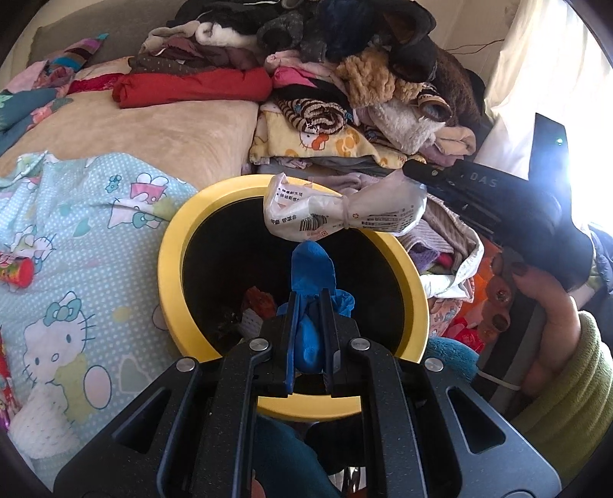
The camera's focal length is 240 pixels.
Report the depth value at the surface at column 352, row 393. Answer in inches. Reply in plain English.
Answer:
The depth of the surface at column 352, row 393 is 2.6 inches.
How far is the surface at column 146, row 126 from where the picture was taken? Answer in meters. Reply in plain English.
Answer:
The estimated depth of the surface at column 146, row 126 from the camera is 0.384 meters.
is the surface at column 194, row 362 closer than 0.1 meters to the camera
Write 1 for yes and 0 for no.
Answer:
1
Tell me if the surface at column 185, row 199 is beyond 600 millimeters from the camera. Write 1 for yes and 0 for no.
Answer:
0
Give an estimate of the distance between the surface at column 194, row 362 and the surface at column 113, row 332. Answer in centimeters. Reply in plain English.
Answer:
Measured point to point, the surface at column 194, row 362 and the surface at column 113, row 332 are 14.2 centimeters apart.
